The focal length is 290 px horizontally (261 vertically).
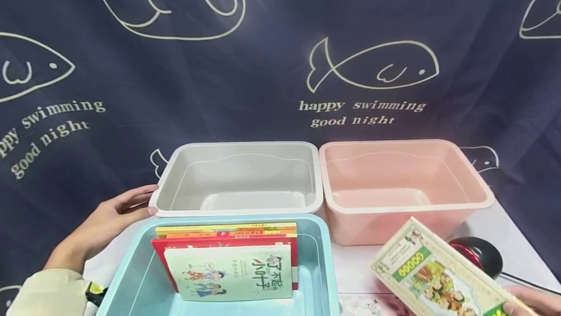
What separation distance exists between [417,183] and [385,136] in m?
0.176

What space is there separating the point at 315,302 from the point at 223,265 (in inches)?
7.59

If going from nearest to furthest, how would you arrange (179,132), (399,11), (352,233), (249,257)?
(399,11)
(249,257)
(352,233)
(179,132)

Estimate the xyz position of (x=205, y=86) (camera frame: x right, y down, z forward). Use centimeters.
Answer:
(-14.0, -14.9, 56.1)

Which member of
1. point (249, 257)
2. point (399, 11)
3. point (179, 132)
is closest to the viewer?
point (399, 11)

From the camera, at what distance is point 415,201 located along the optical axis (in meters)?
0.707

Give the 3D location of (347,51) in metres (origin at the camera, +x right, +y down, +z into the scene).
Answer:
(0.112, -0.197, 0.482)

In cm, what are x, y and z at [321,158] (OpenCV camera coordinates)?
(8.9, 0.0, 61.6)

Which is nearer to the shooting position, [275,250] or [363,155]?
[275,250]

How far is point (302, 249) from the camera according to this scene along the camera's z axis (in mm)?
554

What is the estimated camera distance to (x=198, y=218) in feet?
1.684

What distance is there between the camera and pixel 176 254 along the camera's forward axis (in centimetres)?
48.6

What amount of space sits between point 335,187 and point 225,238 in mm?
359

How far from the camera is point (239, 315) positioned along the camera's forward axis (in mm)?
524

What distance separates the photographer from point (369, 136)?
2.088 ft

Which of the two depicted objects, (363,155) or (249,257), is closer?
(249,257)

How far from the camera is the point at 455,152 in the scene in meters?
0.606

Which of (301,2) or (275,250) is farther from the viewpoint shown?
(275,250)

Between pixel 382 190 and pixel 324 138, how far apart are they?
0.236 meters

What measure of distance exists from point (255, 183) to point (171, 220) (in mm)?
291

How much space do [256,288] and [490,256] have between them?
0.415 metres

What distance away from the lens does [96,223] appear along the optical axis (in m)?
0.476

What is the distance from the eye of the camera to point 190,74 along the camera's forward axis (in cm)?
54.3
